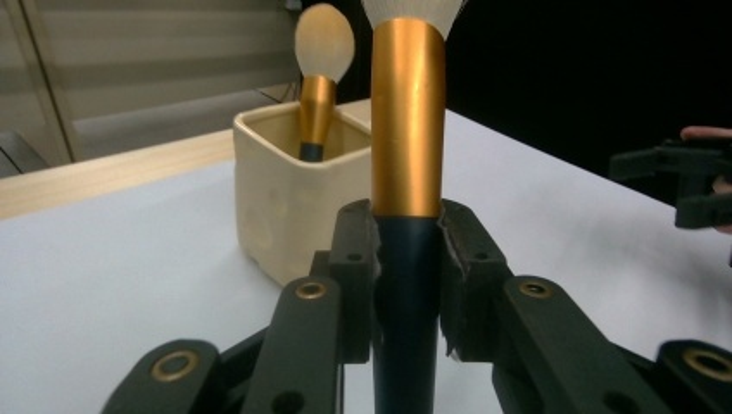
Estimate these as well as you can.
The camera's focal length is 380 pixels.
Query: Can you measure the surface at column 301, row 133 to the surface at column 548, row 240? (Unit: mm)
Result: 273 millimetres
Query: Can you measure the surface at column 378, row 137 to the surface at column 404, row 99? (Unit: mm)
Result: 9 millimetres
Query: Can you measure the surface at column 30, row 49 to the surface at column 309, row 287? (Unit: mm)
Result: 1401 millimetres
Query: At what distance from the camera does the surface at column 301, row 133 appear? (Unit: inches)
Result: 10.3 inches
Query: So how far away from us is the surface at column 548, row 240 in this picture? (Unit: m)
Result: 0.381 metres
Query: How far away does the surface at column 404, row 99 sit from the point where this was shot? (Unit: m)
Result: 0.076 metres
